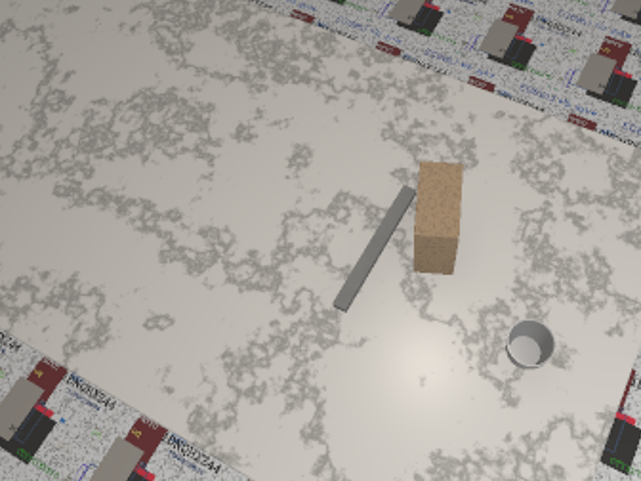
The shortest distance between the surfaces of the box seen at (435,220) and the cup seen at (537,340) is 110 millimeters.
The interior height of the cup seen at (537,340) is 51 millimeters.
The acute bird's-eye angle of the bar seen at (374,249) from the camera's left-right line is 59 deg.
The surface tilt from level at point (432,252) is 90 deg.
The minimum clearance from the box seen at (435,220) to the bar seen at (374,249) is 13 millimeters.
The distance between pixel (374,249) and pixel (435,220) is 149 millimeters.
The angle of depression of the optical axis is 66 deg.
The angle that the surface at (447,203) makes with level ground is 0 deg.
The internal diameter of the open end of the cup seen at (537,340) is 56 millimeters.
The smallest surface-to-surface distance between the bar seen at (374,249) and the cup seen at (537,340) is 208 millimeters.
